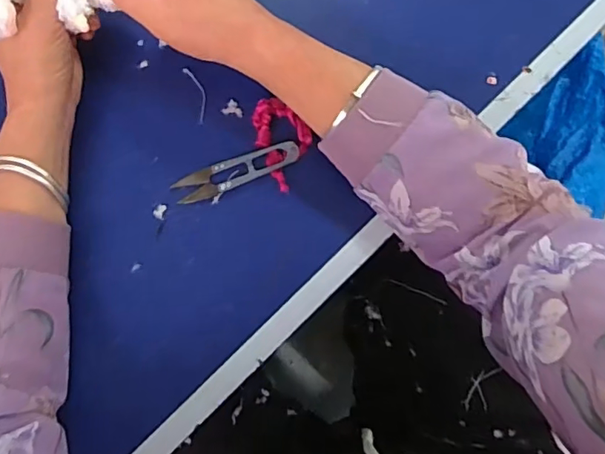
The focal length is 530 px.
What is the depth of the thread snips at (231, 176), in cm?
42.1
